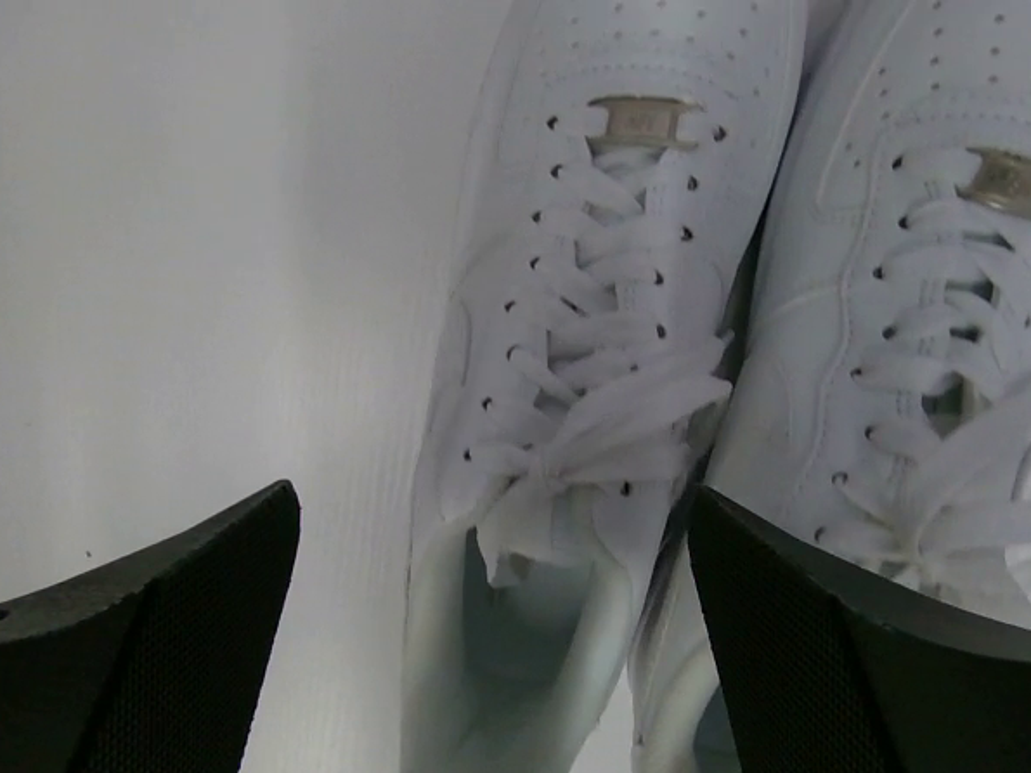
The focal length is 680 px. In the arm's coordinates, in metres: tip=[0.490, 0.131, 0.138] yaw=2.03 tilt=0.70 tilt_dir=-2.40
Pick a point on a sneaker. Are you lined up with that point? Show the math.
Sneaker: at (629, 137)
Spot straight below the gripper: (505, 478)
Offset right in the picture ≈ 0.025 m
Offset up in the picture ≈ 0.082 m
Picture right, in the arm's axes = (cos(yaw), sin(yaw)) = (cos(2.03), sin(2.03)) = (-0.443, 0.896)
Picture up, in the arm's axes = (-sin(yaw), cos(yaw)) = (-0.896, -0.443)
Move = offset right × picture right + offset up × picture up = 0.025 × (-0.443, 0.896) + 0.082 × (-0.896, -0.443) = (-0.085, -0.014) m
Goal = tip + move = (0.490, 0.131) + (-0.085, -0.014) = (0.405, 0.117) m
Distance to move = √((-0.085)² + (-0.014)²) = 0.086 m
Lined up (within 0.02 m)? 0.086 ≥ 0.02, so no
